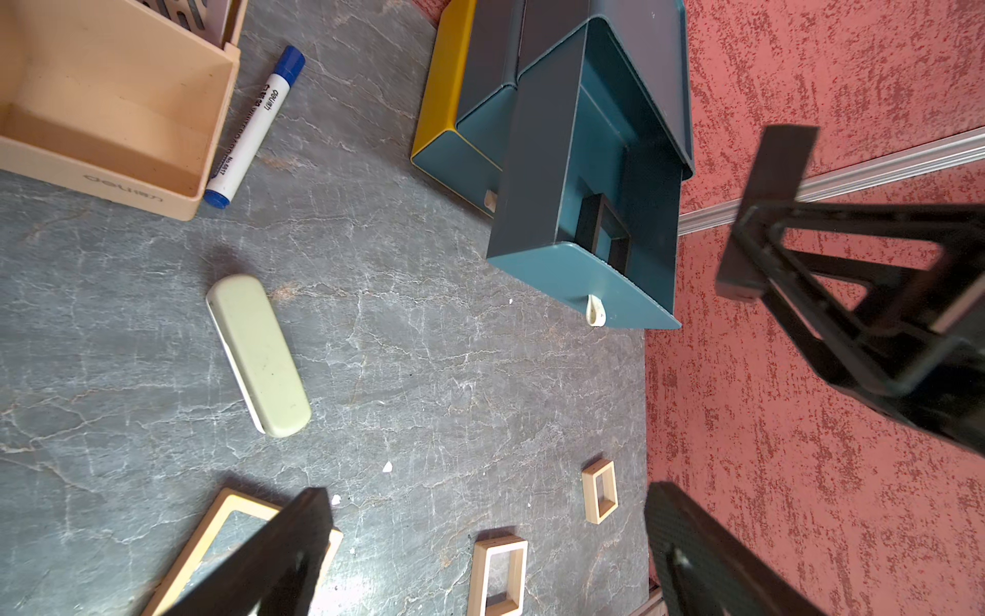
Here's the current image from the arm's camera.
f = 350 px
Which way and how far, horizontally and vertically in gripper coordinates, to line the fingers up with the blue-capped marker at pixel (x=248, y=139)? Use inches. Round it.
The gripper should go 7 inches left and 3 inches up.
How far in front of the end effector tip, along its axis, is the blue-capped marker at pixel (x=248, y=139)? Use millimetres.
Roughly 218 millimetres.
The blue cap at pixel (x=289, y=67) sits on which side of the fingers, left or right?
That's left.
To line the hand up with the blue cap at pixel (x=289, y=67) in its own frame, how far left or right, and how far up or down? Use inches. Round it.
The alignment correction needed for the blue cap at pixel (x=289, y=67) in the gripper frame is 6 inches left and 5 inches up.
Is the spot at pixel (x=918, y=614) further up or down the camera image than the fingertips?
The spot at pixel (x=918, y=614) is further down in the camera image.
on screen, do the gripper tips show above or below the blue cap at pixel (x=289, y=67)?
In the camera image, the gripper tips are below the blue cap at pixel (x=289, y=67).
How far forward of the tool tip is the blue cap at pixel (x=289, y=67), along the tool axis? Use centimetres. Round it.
About 27 centimetres, forward only.
